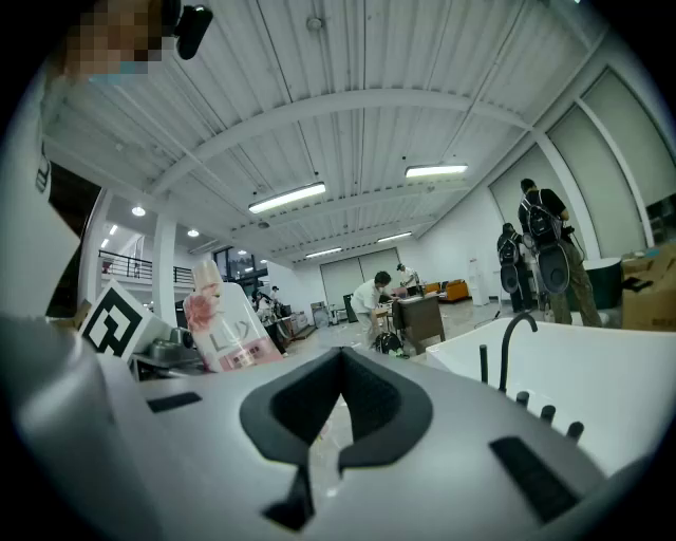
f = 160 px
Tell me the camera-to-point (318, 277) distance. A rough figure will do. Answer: about 18 ft
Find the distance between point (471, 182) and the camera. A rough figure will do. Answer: about 9 ft
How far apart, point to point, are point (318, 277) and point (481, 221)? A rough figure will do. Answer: about 17 ft
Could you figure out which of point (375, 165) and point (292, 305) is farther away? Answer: point (292, 305)
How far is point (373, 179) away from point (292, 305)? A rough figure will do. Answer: about 15 ft
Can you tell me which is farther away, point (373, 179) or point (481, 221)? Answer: point (481, 221)
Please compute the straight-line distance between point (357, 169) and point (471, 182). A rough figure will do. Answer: about 10 ft
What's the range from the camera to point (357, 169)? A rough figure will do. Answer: about 8 ft
